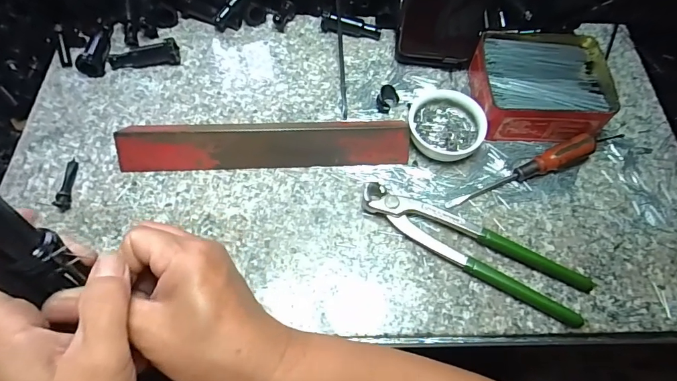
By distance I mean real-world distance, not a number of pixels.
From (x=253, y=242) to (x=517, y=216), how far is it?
239 mm

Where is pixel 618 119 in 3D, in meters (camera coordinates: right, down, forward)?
(0.300, -0.077, 0.438)

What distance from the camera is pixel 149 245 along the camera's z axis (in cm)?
23.5

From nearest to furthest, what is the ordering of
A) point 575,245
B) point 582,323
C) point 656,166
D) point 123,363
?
point 123,363
point 582,323
point 575,245
point 656,166

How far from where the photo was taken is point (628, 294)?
1.146 ft

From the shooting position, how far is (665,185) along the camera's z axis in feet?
1.30

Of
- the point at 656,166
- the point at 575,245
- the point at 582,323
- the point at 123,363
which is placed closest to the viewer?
the point at 123,363

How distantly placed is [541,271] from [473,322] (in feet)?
0.25

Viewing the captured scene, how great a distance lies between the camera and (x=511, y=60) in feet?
1.38

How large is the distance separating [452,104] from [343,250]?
183mm

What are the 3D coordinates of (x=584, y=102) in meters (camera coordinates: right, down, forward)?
(0.238, -0.085, 0.396)

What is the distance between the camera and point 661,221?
381 millimetres

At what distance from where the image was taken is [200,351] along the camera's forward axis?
22.0 cm

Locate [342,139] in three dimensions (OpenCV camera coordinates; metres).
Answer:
(0.004, -0.048, 0.390)

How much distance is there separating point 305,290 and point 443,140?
7.51 inches

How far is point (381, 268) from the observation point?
0.35 m

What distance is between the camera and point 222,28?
46.9 centimetres

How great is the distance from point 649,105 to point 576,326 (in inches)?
10.83

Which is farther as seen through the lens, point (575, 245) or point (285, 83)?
point (285, 83)

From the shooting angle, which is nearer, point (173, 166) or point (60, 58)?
point (173, 166)

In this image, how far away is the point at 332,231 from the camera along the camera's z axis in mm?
368

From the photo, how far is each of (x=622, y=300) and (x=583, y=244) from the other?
53 millimetres

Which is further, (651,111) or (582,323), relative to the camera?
(651,111)
